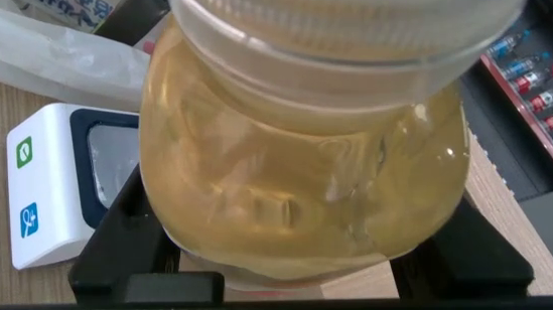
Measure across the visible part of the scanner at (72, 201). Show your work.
Physical span ≈ 9.9 cm
Opposite edges: (72, 105), (72, 258)
Apparent span = 258 − 105 = 153 px
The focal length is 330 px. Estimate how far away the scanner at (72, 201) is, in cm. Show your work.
Depth = focal length × physical span ÷ apparent span = 330 × 9.9 ÷ 153 = 21.4 cm
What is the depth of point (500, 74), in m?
1.61
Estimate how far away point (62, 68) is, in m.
0.24
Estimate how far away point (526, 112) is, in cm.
155.5
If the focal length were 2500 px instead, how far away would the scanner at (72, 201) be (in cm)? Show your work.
Depth = focal length × physical span ÷ apparent span = 2500 × 9.9 ÷ 153 = 161.8 cm
